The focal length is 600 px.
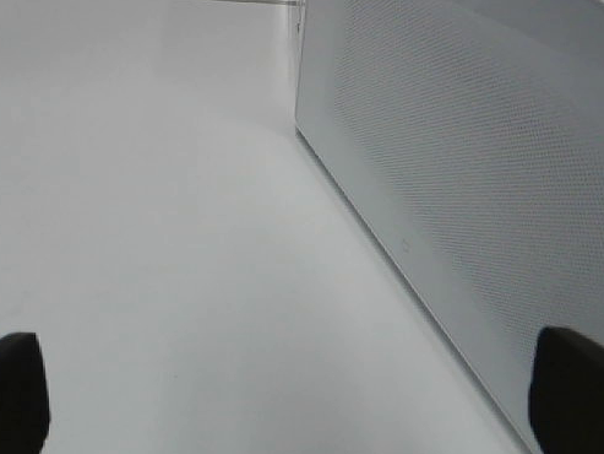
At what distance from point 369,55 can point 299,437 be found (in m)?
0.235

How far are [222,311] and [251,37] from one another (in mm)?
329

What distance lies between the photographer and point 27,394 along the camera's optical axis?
0.365 feet

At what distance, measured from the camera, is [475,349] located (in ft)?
1.244

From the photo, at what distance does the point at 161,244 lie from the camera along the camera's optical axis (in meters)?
0.439

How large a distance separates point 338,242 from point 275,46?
25.8cm

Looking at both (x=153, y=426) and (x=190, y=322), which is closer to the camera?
(x=153, y=426)

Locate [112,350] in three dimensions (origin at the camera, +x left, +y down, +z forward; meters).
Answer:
(0.120, 0.077, 0.382)

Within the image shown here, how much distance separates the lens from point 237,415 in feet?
1.175

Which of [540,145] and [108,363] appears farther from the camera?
[108,363]

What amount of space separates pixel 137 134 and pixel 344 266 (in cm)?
21.9

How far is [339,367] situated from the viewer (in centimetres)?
38.2

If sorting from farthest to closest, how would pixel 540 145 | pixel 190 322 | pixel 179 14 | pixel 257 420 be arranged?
1. pixel 179 14
2. pixel 190 322
3. pixel 257 420
4. pixel 540 145

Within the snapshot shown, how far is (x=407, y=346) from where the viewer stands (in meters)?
0.394

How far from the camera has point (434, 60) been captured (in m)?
0.323

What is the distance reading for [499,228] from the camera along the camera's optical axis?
0.316m

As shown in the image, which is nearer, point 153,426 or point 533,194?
point 533,194

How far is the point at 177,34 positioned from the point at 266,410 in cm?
41.2

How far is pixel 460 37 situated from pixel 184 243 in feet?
0.791

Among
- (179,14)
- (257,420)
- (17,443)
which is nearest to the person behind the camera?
(17,443)

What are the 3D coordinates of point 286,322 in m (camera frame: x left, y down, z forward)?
(0.011, 0.063, 0.401)

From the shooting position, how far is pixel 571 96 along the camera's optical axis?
24.8 cm

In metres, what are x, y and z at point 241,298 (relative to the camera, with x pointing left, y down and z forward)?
(0.041, 0.049, 0.412)
